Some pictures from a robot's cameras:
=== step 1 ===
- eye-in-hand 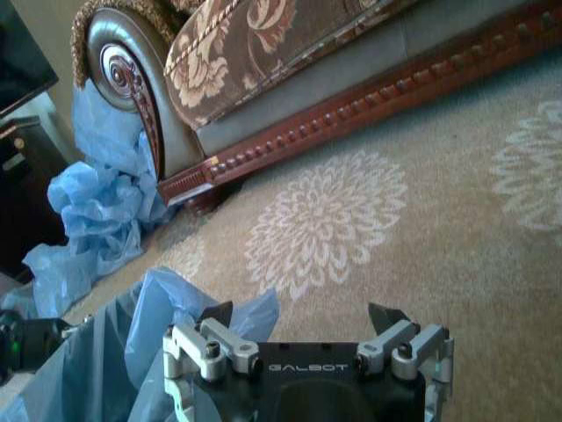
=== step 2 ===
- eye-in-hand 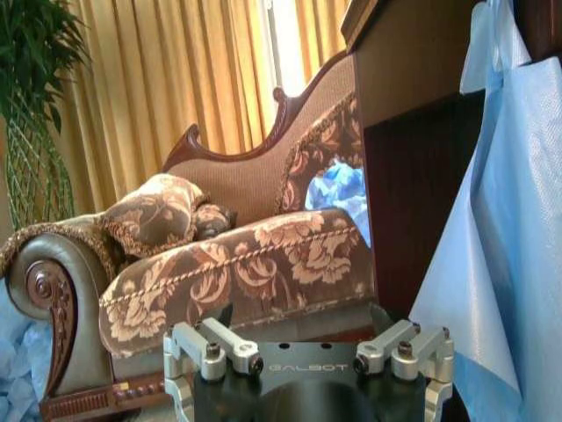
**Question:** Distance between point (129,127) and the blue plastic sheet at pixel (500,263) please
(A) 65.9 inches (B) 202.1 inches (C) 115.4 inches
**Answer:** (C) 115.4 inches

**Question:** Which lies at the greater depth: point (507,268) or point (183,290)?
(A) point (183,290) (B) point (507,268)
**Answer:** (A) point (183,290)

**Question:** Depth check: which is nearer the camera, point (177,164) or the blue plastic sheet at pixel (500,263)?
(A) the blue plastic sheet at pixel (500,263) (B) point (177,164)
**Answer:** (A) the blue plastic sheet at pixel (500,263)

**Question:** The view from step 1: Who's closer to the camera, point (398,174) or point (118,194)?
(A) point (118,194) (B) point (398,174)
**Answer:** (B) point (398,174)

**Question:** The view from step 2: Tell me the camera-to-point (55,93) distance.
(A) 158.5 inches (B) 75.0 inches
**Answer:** (B) 75.0 inches

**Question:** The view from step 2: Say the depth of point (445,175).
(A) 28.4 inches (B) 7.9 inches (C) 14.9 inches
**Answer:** (C) 14.9 inches

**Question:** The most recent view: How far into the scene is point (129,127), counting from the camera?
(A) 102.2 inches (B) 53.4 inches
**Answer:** (A) 102.2 inches

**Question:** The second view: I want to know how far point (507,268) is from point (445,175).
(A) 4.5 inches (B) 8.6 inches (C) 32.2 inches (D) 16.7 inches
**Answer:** (B) 8.6 inches

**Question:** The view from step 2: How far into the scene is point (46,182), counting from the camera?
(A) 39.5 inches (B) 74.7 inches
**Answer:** (B) 74.7 inches

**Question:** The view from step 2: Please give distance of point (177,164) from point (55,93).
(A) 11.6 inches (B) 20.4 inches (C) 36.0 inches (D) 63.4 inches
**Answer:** (C) 36.0 inches

